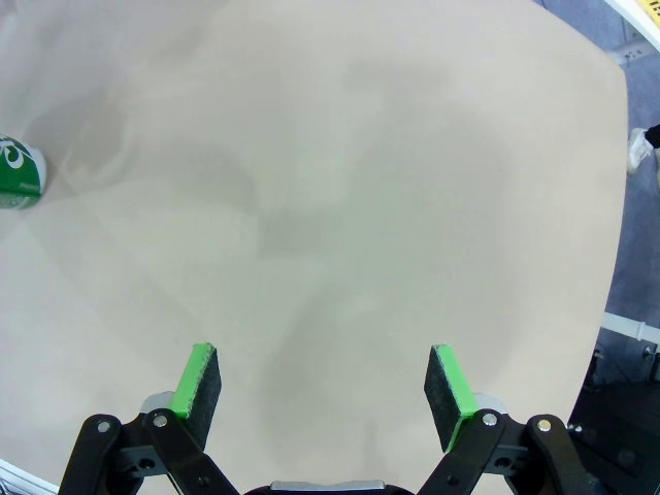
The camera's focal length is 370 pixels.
The camera sees the spot at (391, 257) at a depth of 28.3 cm.
From the viewpoint of this photo, the spot at (404, 267) is 28.6 cm away.
The spot at (585, 264) appears at a camera distance of 32.7 cm.
Measured from the camera, the spot at (138, 394) is 25.6 cm away.
In this image, the depth of the spot at (419, 33) is roughly 27.1 cm.
The camera sees the spot at (374, 202) at a depth of 27.7 cm.
